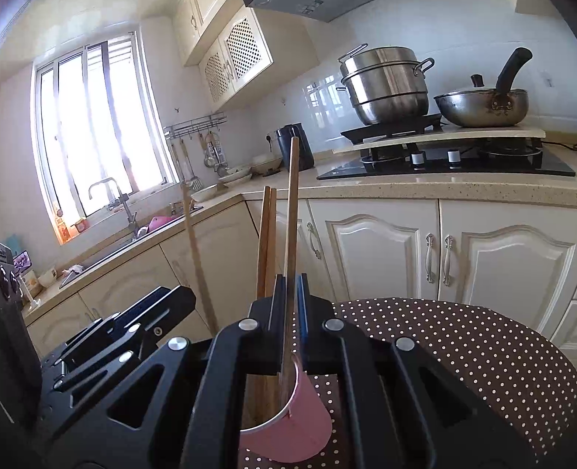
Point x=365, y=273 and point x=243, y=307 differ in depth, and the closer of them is point x=365, y=273.
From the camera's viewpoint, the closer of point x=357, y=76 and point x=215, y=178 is point x=357, y=76.
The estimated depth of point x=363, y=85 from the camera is 56.3 cm.
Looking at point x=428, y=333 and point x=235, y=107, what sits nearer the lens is point x=428, y=333.
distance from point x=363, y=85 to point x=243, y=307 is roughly 107.2 cm
